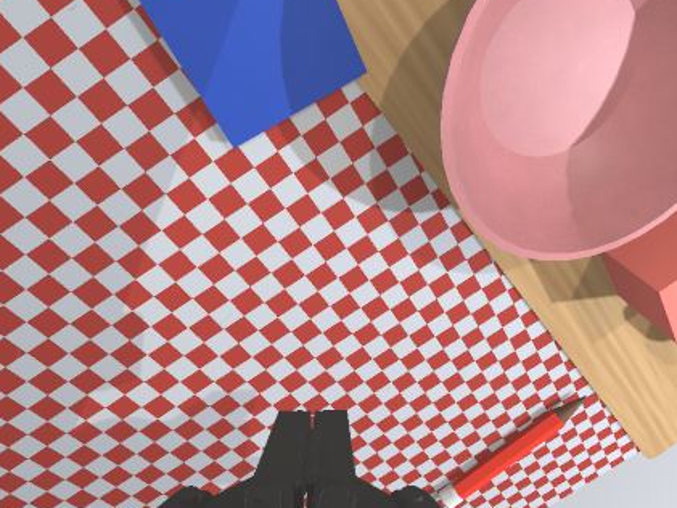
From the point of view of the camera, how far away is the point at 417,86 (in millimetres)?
181

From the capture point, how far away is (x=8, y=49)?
0.147 meters

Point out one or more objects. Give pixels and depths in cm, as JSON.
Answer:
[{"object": "bowl", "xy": [597, 92], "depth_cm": 19.5}, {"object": "pencil", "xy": [508, 454], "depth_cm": 29.0}, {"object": "tile", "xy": [256, 36], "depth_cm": 15.7}]

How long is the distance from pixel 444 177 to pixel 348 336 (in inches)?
3.03

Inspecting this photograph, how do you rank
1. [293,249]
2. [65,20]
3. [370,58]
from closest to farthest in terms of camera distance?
[65,20] < [370,58] < [293,249]

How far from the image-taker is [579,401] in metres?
0.286

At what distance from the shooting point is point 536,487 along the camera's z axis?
33.0 centimetres

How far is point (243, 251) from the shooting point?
0.643ft

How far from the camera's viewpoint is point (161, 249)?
0.187 metres

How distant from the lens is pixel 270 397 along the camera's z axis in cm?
23.5

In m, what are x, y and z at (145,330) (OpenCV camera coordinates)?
(-0.071, 0.028, 0.202)

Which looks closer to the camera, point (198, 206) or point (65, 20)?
point (65, 20)

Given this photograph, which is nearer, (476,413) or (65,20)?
(65,20)

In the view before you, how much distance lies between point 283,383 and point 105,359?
71 mm

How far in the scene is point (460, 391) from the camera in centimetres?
26.6

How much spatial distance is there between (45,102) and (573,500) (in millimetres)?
606

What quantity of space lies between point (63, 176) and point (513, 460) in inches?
9.99

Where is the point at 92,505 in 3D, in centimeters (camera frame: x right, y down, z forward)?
(-10.7, 10.9, 23.9)
